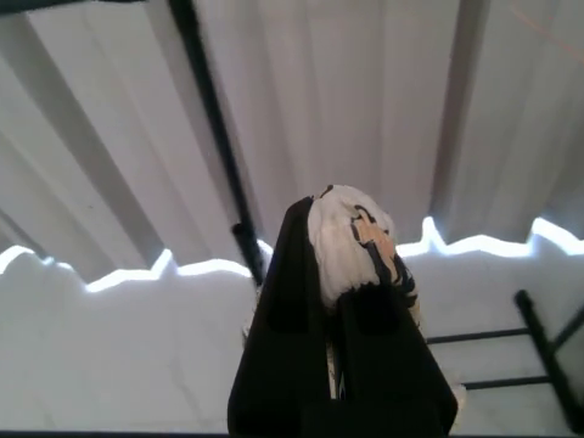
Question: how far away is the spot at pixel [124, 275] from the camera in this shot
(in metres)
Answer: 1.44

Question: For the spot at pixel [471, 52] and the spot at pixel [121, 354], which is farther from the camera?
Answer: spot at pixel [121, 354]

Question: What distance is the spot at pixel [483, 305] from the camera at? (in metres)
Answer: 1.25

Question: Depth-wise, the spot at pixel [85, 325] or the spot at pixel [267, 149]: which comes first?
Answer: spot at pixel [267, 149]

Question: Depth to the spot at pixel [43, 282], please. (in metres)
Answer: 1.47

